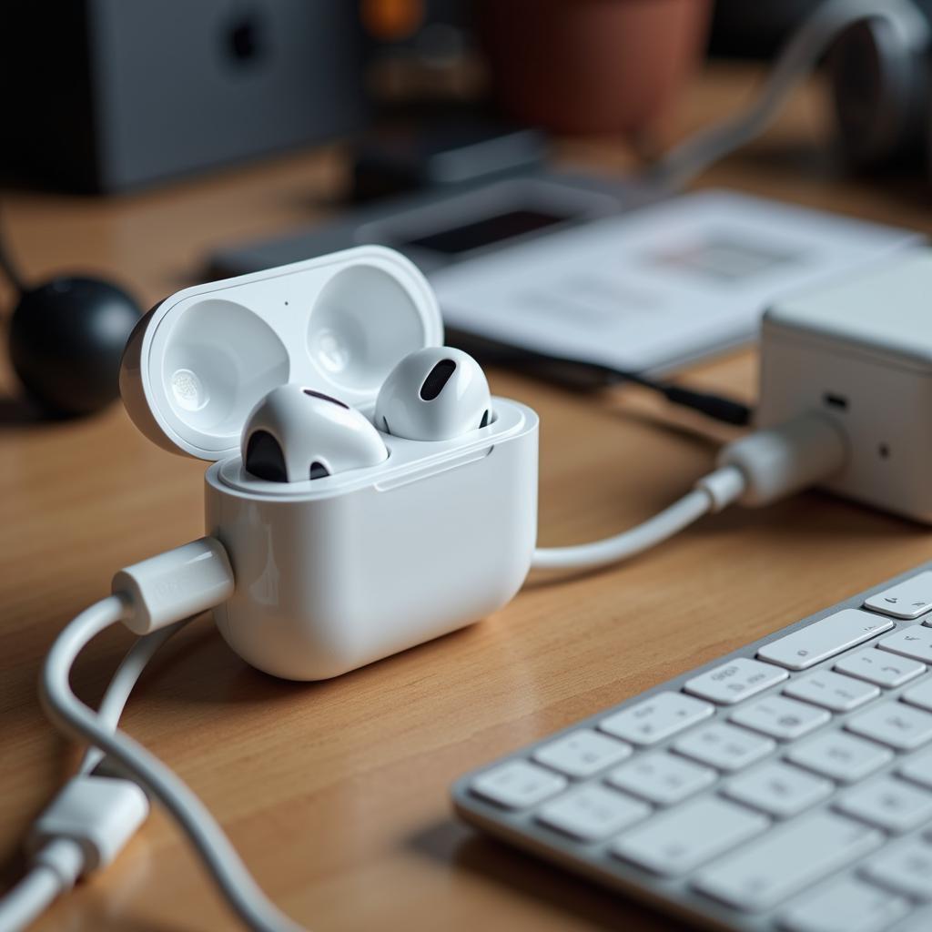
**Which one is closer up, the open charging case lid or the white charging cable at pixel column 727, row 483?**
The open charging case lid is the nearer one.

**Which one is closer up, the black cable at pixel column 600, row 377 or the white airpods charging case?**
The white airpods charging case is the nearer one.

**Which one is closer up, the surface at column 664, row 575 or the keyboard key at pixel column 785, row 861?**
The keyboard key at pixel column 785, row 861 is the nearer one.

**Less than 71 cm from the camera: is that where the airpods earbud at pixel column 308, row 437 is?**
Yes

